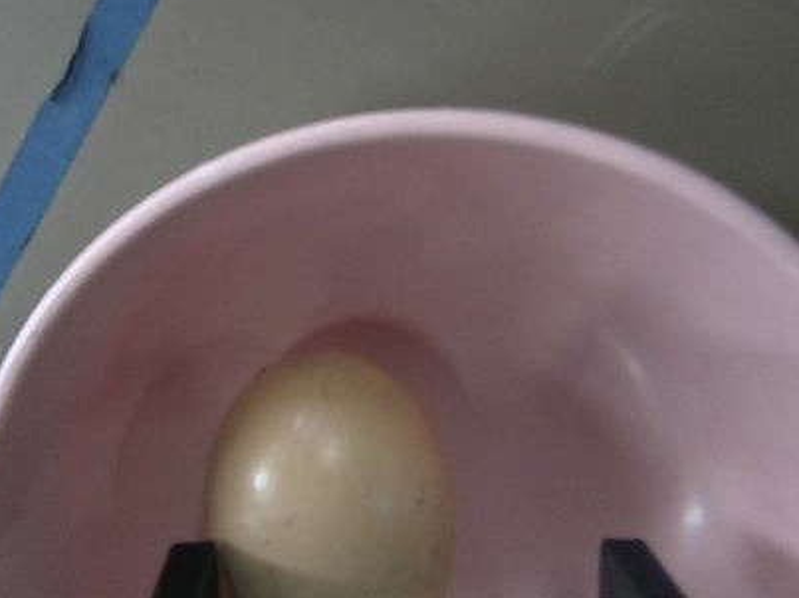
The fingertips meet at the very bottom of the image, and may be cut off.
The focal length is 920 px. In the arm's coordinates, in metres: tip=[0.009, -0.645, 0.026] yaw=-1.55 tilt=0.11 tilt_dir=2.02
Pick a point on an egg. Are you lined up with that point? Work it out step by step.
Egg: at (326, 490)
Going straight down, the gripper lands at: (405, 585)
Offset right in the picture ≈ -0.013 m
Offset up in the picture ≈ 0.023 m
Picture right, in the arm's axes = (cos(yaw), sin(yaw)) = (cos(-1.55), sin(-1.55)) = (0.021, -1.000)
Picture up, in the arm's axes = (-sin(yaw), cos(yaw)) = (1.000, 0.021)
Move = offset right × picture right + offset up × picture up = -0.013 × (0.021, -1.000) + 0.023 × (1.000, 0.021) = (0.023, 0.013) m
Target = tip + move = (0.009, -0.645) + (0.023, 0.013) = (0.032, -0.632) m
Length of the move = √(0.023² + 0.013²) = 0.026 m
Lined up (within 0.02 m)? 0.026 ≥ 0.02, so no
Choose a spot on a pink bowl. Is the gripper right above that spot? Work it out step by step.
Pink bowl: at (631, 361)
Going straight down, the gripper lands at: (405, 585)
Offset right in the picture ≈ 0.038 m
Offset up in the picture ≈ 0.039 m
Picture right, in the arm's axes = (cos(yaw), sin(yaw)) = (cos(-1.55), sin(-1.55)) = (0.021, -1.000)
Picture up, in the arm's axes = (-sin(yaw), cos(yaw)) = (1.000, 0.021)
Move = offset right × picture right + offset up × picture up = 0.038 × (0.021, -1.000) + 0.039 × (1.000, 0.021) = (0.040, -0.037) m
Target = tip + move = (0.009, -0.645) + (0.040, -0.037) = (0.049, -0.682) m
Length of the move = √(0.040² + (-0.037)²) = 0.054 m
Lined up (within 0.02 m)? 0.054 ≥ 0.02, so no
